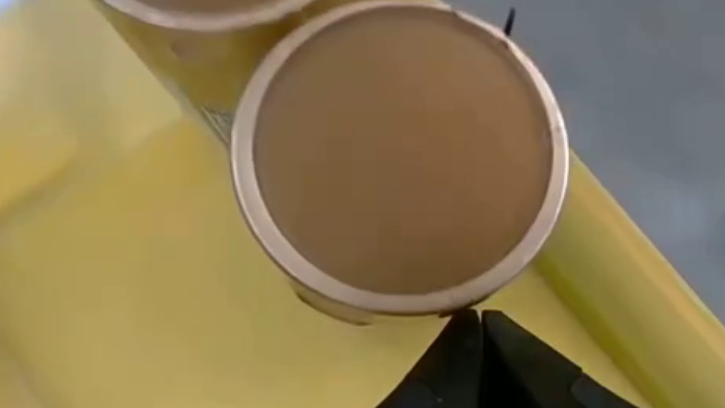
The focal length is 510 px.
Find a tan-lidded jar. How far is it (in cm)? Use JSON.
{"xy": [400, 149], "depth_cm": 9.4}
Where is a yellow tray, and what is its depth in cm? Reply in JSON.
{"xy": [122, 329], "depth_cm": 18.2}
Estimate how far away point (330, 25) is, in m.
0.097
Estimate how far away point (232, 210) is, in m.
0.195
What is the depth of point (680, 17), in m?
1.267
